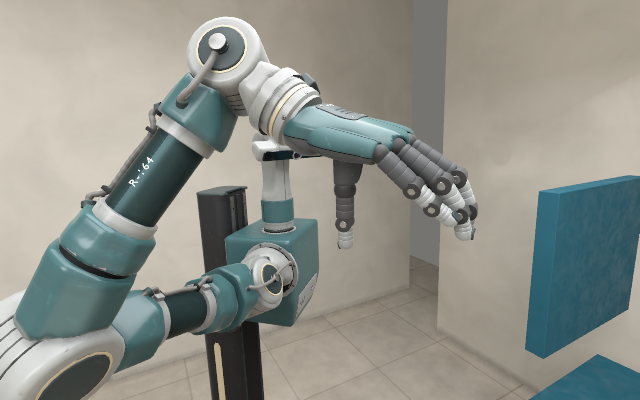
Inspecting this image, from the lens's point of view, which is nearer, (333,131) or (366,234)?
(333,131)

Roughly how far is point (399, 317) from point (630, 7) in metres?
2.12

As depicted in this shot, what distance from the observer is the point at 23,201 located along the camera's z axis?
162.3 centimetres

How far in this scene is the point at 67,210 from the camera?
1712 millimetres

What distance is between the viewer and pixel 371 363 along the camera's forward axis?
199.9cm

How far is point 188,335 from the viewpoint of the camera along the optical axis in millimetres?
2102

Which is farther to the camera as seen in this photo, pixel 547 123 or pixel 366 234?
pixel 366 234

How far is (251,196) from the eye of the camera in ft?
7.10

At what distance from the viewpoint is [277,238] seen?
2.311 ft

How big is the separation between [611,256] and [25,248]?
8.014 feet

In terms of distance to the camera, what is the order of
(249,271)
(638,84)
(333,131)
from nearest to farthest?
(333,131)
(249,271)
(638,84)

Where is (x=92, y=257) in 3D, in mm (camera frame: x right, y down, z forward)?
(-187, 47, 271)

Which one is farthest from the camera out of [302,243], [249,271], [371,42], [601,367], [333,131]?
[371,42]

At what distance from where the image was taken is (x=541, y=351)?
882 millimetres

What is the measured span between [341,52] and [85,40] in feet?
4.93

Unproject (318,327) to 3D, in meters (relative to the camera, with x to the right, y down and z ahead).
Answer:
(-0.011, 0.928, 2.401)

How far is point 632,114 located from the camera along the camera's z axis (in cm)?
126.9

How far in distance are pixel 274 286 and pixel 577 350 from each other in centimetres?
167.6

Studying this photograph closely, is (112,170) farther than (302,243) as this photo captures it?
Yes

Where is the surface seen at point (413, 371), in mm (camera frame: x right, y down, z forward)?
(544, 998, 1919)

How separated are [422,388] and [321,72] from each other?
2.04 m

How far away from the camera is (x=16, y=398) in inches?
10.11

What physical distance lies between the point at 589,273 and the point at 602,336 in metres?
0.80
